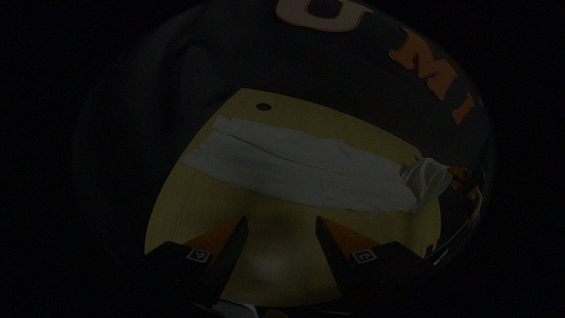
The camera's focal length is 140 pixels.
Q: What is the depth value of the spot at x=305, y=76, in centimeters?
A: 45cm
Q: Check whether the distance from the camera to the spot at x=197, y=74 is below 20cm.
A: no
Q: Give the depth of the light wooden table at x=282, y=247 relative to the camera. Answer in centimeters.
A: 22cm
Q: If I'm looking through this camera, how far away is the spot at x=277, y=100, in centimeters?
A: 53cm
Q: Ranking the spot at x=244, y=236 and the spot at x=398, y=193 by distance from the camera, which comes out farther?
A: the spot at x=398, y=193
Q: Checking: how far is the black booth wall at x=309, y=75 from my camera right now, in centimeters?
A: 45cm
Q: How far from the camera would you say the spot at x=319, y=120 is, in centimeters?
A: 50cm
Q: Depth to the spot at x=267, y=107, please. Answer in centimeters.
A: 48cm
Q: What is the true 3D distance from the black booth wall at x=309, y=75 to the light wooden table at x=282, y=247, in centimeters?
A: 61cm
